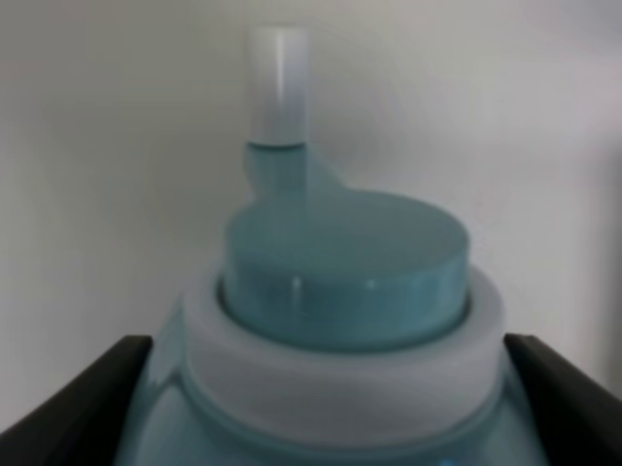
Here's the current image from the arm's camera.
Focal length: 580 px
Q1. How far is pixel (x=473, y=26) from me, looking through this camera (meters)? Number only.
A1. 0.183

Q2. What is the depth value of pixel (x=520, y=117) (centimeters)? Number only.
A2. 18.5

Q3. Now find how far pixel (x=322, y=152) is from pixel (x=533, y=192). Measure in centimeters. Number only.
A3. 6.9

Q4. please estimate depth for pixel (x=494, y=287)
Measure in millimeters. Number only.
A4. 195

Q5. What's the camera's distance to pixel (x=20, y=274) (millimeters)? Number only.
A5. 222

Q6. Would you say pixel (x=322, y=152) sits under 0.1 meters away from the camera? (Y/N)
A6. N

